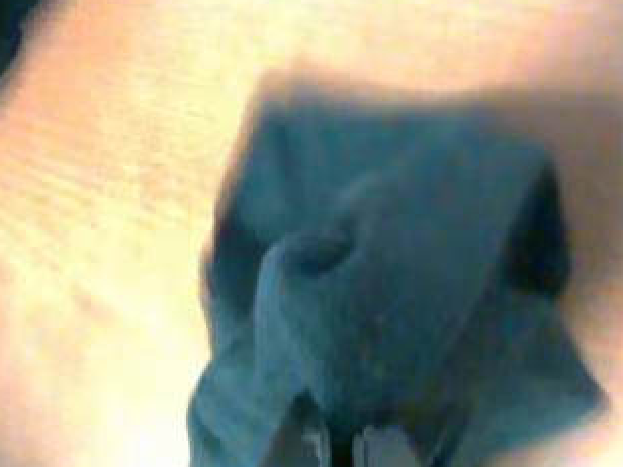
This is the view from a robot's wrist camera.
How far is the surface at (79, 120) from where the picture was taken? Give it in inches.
16.2in

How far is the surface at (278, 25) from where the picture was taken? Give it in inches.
14.6in

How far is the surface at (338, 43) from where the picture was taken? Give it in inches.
13.9in

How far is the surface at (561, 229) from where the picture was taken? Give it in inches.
11.4in

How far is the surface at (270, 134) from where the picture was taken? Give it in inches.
13.7in

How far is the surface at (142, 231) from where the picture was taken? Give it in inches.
14.8in

